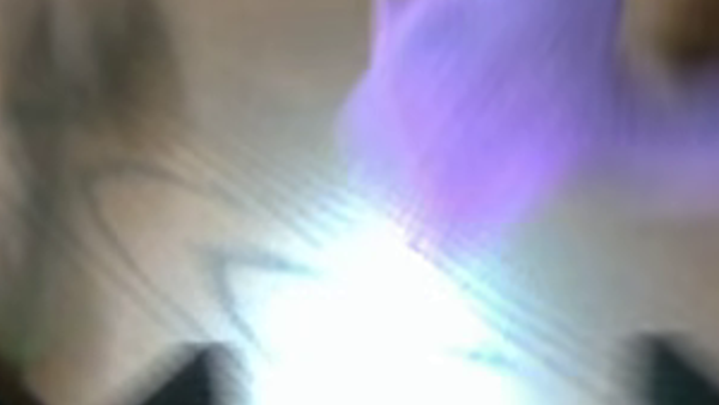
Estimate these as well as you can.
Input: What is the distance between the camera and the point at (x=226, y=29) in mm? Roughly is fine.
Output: 456 mm
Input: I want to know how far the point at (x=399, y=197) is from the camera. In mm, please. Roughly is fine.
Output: 415 mm
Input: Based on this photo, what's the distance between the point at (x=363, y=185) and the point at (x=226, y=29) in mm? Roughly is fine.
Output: 126 mm
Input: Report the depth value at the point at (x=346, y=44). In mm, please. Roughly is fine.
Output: 421 mm
